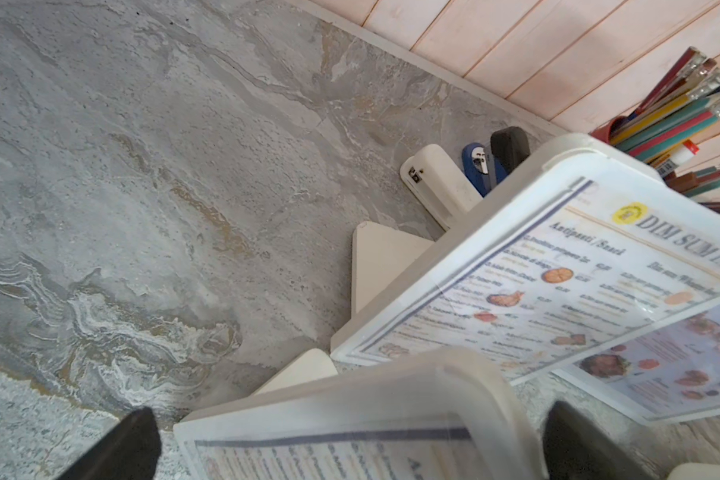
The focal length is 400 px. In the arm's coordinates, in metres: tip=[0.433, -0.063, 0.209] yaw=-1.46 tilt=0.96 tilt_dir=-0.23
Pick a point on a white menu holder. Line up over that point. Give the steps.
White menu holder: at (582, 257)
Spot straight below the gripper: (279, 407)
Gap right in the image ~ 0.133 m
Gap up in the image ~ 0.059 m
Image right, in the arm's axes = (cos(yaw), sin(yaw)) = (cos(-1.46), sin(-1.46)) = (0.111, -0.994)
Image up, in the arm's axes = (-sin(yaw), cos(yaw)) = (0.994, 0.111)
Move = gap right * image right + gap up * image up = 0.133 * (0.111, -0.994) + 0.059 * (0.994, 0.111) = (0.073, -0.126) m
Target = tip + move = (0.433, -0.063) + (0.073, -0.126) = (0.506, -0.189) m
Length of the move = sqrt(0.073**2 + (-0.126)**2) = 0.146 m
Lined up to begin with (within 0.02 m)? 0.146 >= 0.02, so no
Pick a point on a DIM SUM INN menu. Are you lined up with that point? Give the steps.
DIM SUM INN menu: at (618, 257)
Spot straight below the gripper: (279, 407)
Gap right in the image ~ 0.148 m
Gap up in the image ~ 0.058 m
Image right, in the arm's axes = (cos(yaw), sin(yaw)) = (cos(-1.46), sin(-1.46)) = (0.111, -0.994)
Image up, in the arm's axes = (-sin(yaw), cos(yaw)) = (0.994, 0.111)
Move = gap right * image right + gap up * image up = 0.148 * (0.111, -0.994) + 0.058 * (0.994, 0.111) = (0.074, -0.141) m
Target = tip + move = (0.433, -0.063) + (0.074, -0.141) = (0.507, -0.204) m
Length of the move = sqrt(0.074**2 + (-0.141)**2) = 0.159 m
Lined up (within 0.02 m)? 0.159 >= 0.02, so no
